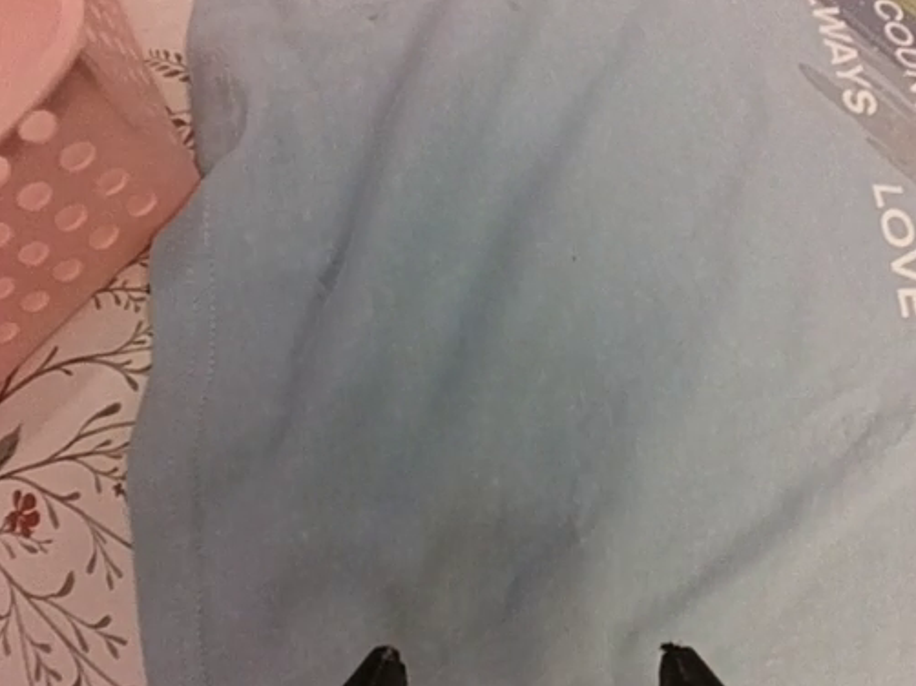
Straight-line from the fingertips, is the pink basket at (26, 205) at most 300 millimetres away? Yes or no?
Yes.
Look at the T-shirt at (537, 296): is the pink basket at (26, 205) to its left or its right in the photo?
Left.
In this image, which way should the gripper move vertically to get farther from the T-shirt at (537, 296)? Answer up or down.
Down.
